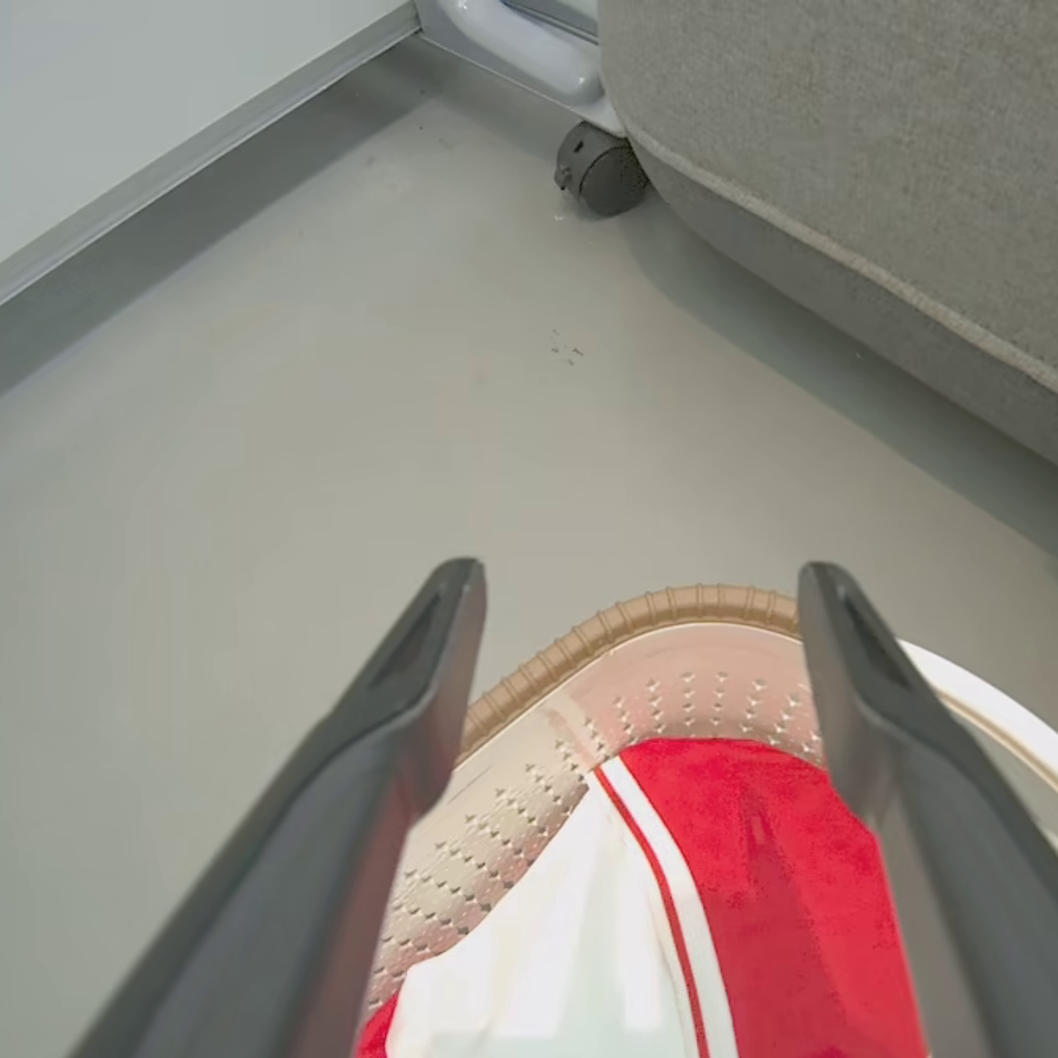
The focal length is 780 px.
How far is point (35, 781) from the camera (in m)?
0.369
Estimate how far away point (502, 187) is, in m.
0.535
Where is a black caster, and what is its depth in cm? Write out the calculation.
Pixel: (602, 167)
Endpoints: (565, 136), (634, 205)
Span in the image = √((634 - 565)² + (205 - 136)²) = 98 px
Physical span ≈ 6.1 cm
Depth = focal length × physical span / span in the image = 780 × 6.1 / 98 = 48.6 cm
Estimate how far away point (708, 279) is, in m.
0.489
